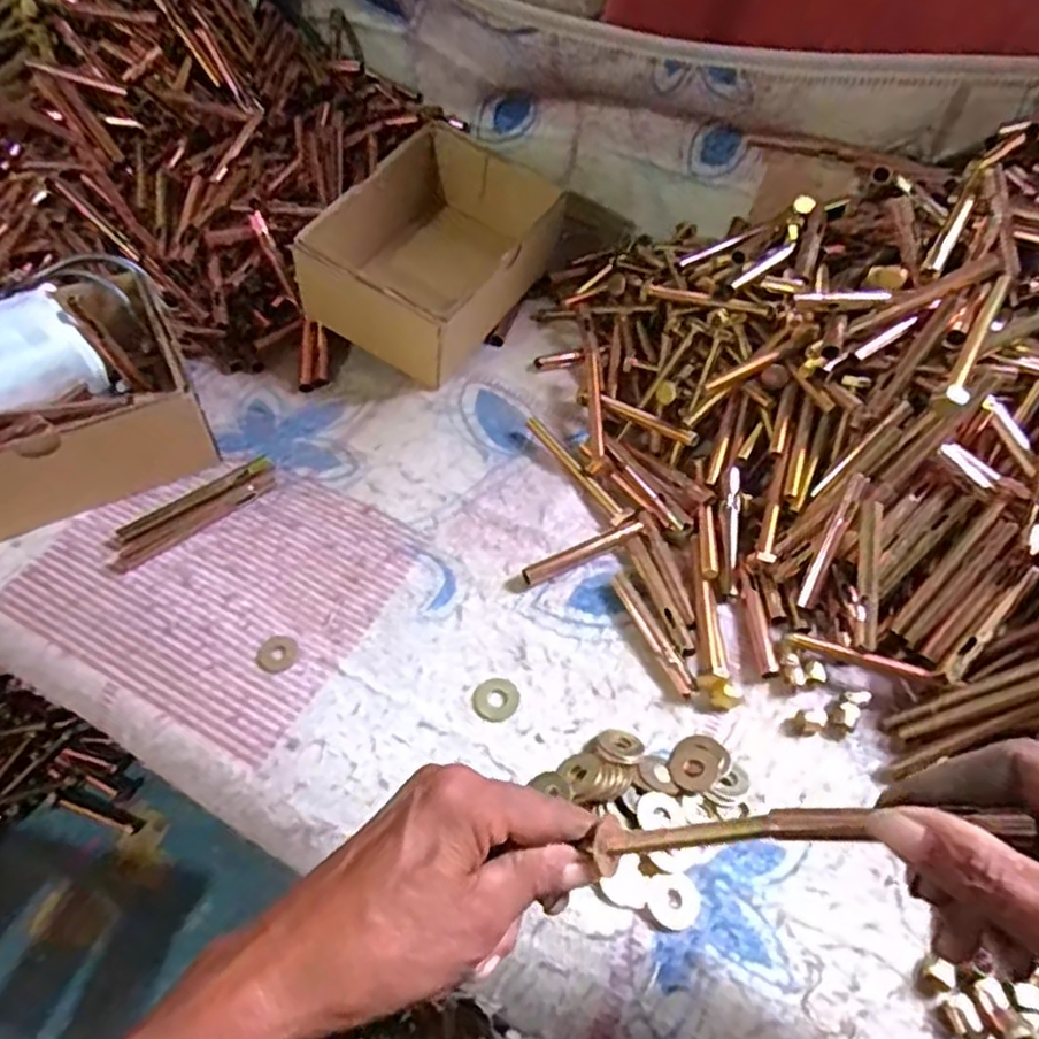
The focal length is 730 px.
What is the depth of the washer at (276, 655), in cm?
41.4
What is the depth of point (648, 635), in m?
0.427
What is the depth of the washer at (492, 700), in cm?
40.8
